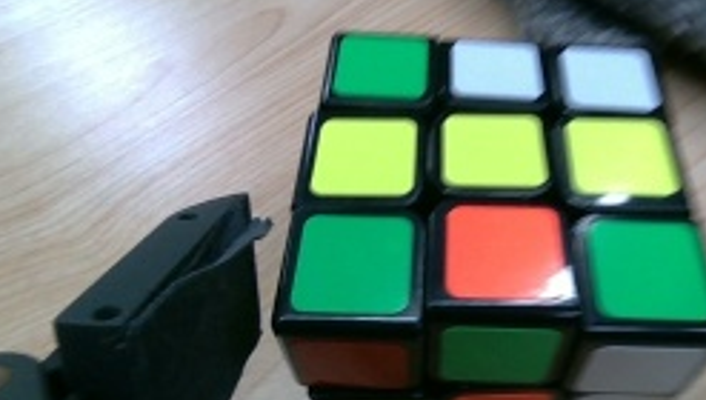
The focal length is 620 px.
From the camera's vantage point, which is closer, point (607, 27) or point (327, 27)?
point (607, 27)

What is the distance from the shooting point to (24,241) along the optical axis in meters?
0.162

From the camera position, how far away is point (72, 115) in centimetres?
19.1

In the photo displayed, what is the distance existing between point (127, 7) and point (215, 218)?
162 millimetres

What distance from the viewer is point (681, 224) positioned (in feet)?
0.237

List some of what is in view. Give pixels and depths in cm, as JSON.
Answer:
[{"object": "cube", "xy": [493, 232], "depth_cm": 7.4}]

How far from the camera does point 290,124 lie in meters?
0.181

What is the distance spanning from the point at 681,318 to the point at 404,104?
0.148ft

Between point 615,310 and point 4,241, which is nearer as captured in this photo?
point 615,310

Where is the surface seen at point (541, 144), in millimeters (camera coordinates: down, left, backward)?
(-8, -25, -81)

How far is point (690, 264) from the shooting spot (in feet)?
0.226

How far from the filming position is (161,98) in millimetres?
193

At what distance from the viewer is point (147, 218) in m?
0.163

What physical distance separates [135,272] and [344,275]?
2.5 cm

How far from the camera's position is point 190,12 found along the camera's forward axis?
0.220 meters

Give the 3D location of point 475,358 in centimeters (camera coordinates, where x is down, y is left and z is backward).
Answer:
(2.1, -1.6, -7.9)

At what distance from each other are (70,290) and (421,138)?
0.342ft

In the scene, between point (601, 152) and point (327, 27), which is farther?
point (327, 27)
